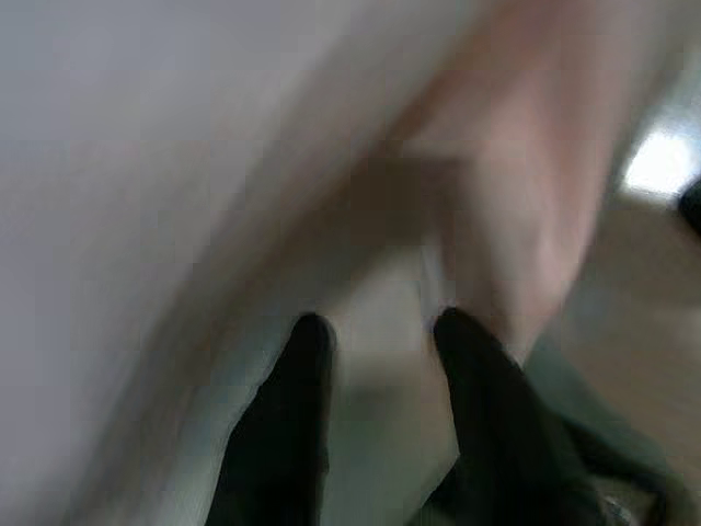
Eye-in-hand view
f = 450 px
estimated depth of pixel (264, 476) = 2.5 inches.
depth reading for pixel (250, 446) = 2.7 inches.
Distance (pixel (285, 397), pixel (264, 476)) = 0.5 inches.
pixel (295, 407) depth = 2.9 inches.
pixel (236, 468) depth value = 2.6 inches.
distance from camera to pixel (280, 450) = 2.7 inches.
